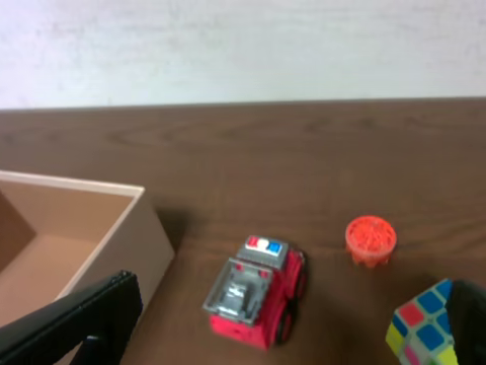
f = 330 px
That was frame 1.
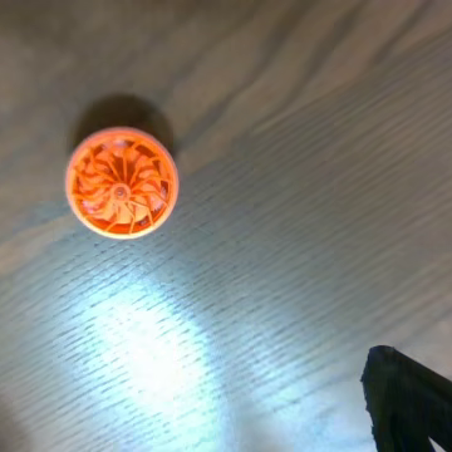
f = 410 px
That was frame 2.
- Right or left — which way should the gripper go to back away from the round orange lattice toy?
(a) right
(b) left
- a
